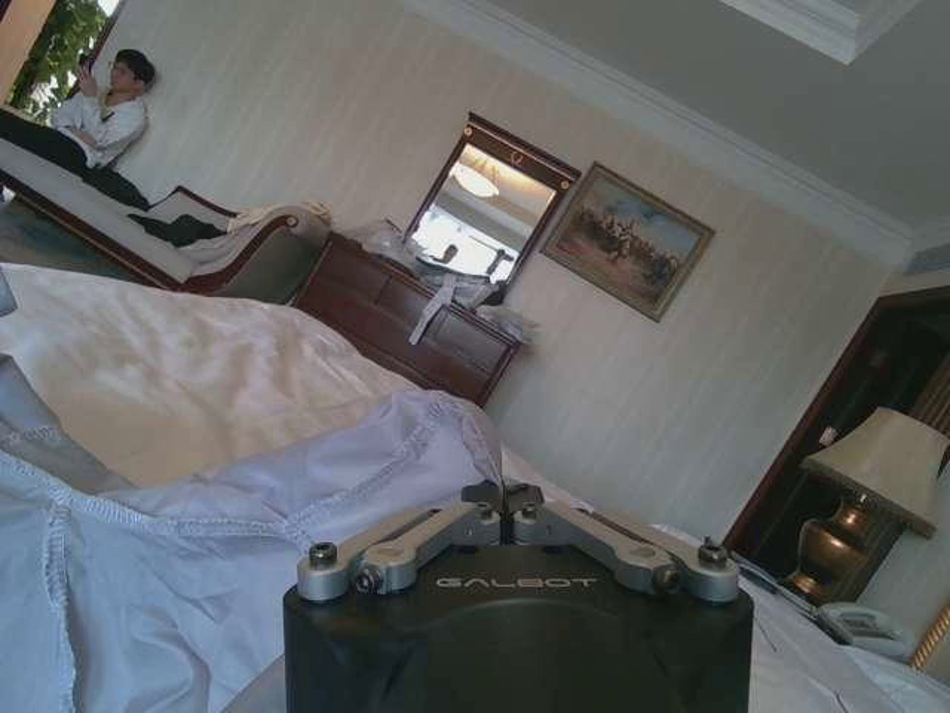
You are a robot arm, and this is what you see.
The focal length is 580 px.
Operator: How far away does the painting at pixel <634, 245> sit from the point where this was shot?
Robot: The painting at pixel <634, 245> sits 11.1 ft from the camera.
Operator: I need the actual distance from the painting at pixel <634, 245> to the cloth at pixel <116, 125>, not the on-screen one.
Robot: Measured point to point, the painting at pixel <634, 245> and the cloth at pixel <116, 125> are 10.6 ft apart.
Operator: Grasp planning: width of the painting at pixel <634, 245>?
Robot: Side to side, the width of the painting at pixel <634, 245> is about 2.6 ft.
